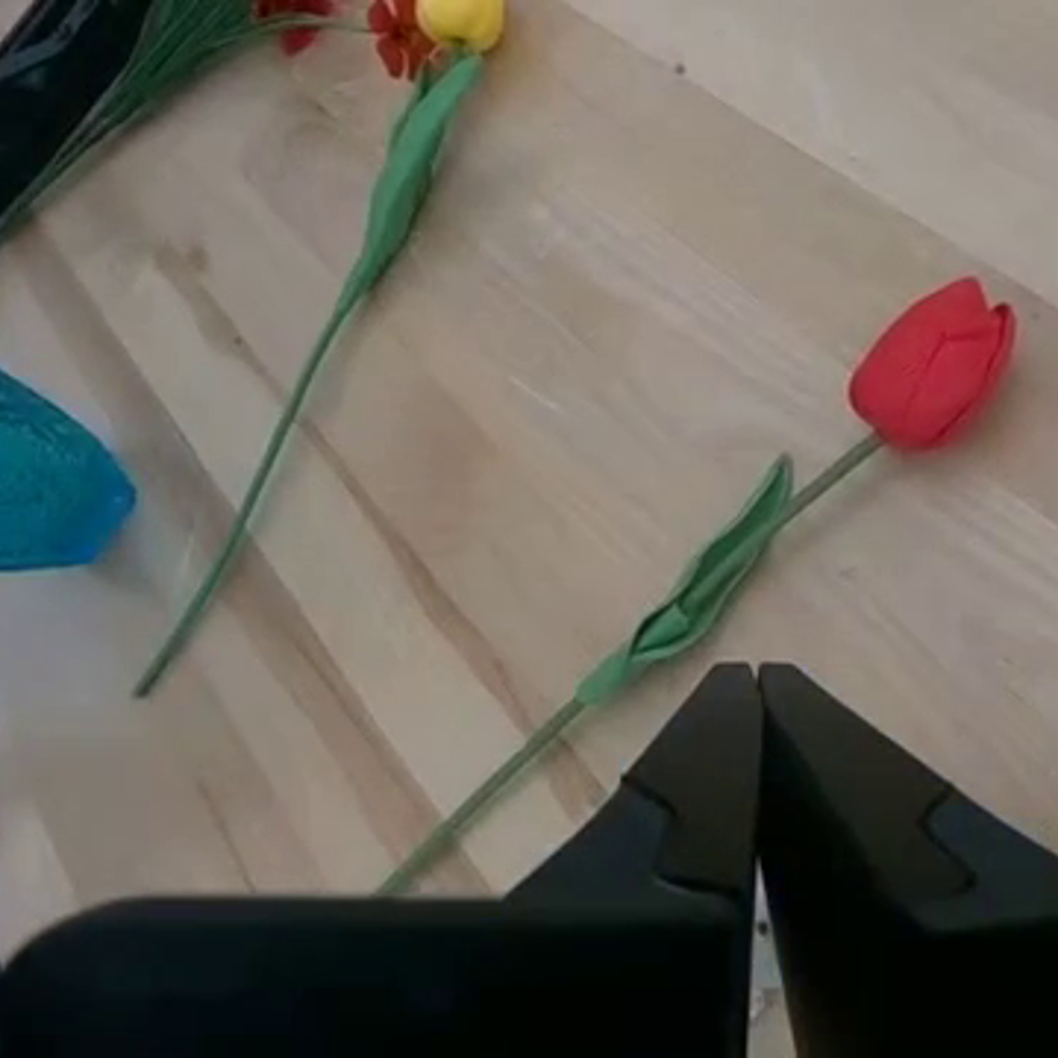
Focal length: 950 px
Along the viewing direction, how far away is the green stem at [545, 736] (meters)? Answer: around 0.289 meters
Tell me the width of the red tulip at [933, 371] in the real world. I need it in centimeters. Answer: around 3.1 centimeters
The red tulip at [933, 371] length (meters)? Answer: around 0.044 meters
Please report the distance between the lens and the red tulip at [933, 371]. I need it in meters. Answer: around 0.240 meters
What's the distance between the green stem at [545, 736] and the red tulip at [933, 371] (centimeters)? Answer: around 15.5 centimeters
